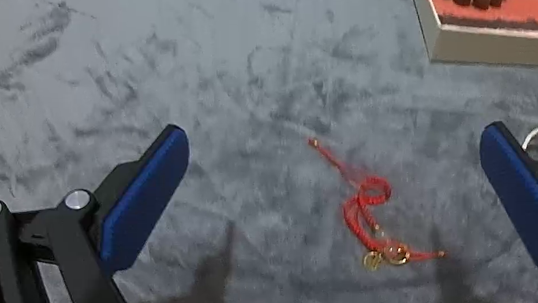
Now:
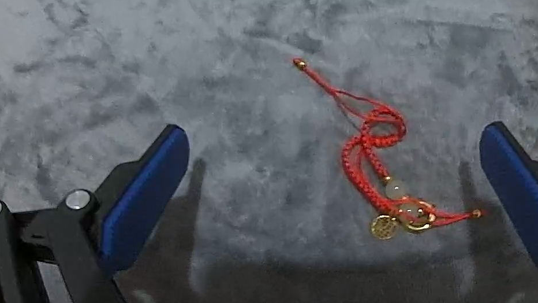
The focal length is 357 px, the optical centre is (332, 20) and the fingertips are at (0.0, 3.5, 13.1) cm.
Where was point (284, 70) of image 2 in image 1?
[302, 147]
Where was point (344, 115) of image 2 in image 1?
[346, 181]
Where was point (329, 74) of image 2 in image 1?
[336, 151]
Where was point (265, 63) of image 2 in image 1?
[287, 141]
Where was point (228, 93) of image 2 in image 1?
[259, 163]
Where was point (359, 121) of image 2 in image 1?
[356, 186]
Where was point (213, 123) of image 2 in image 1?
[249, 185]
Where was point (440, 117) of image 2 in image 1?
[418, 183]
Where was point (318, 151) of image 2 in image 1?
[326, 207]
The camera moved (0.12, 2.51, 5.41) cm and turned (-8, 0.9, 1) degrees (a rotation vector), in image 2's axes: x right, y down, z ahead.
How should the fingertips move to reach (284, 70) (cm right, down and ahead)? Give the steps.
Match in image 1: (302, 147)
Lens distortion: too large to triangulate
Depth by eye ≈ 16.2 cm
Right of the camera = (x − centre x) × depth / focal length = (284 − 332) × 16.2 / 357 = -2.2 cm
Down from the camera = (y − centre y) × depth / focal length = (70 − 20) × 16.2 / 357 = 2.3 cm
From the fingertips = (right, down, depth) − fingertips = (-2.2, 2.3, 16.2) − (0.0, 3.5, 13.1) = (-2.2, -1.2, 3.1) cm
Would the fingertips close on that exact spot? no
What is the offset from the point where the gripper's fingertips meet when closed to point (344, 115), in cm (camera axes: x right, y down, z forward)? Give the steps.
Match in image 1: (346, 181)
Lens distortion: too large to triangulate
Depth by eye ≈ 14.8 cm
Right of the camera = (x − centre x) × depth / focal length = (344 − 332) × 14.8 / 357 = 0.5 cm
Down from the camera = (y − centre y) × depth / focal length = (115 − 20) × 14.8 / 357 = 3.9 cm
From the fingertips = (right, down, depth) − fingertips = (0.5, 3.9, 14.8) − (0.0, 3.5, 13.1) = (0.5, 0.4, 1.7) cm
Would the fingertips close on that exact spot? no
